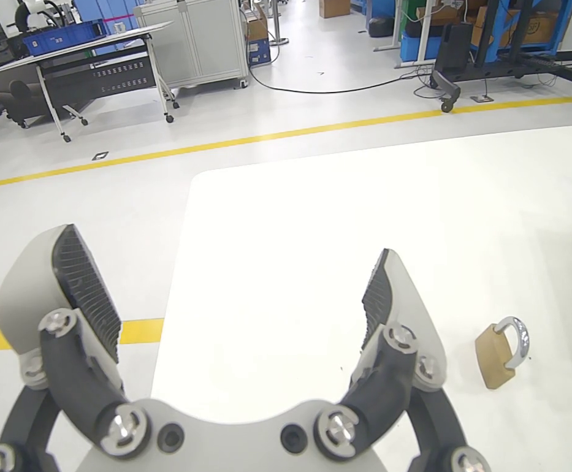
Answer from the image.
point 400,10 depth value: 3.186m.
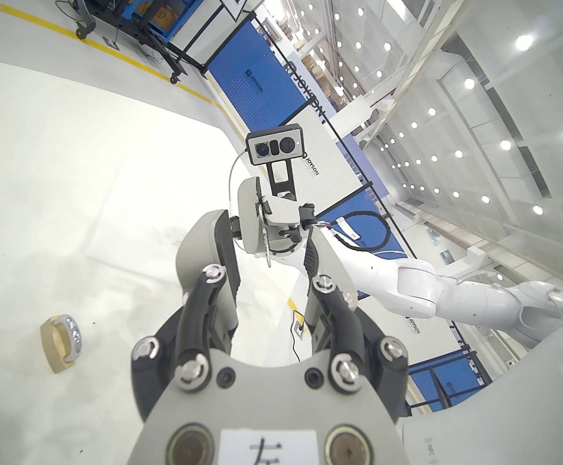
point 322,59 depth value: 5.726m.
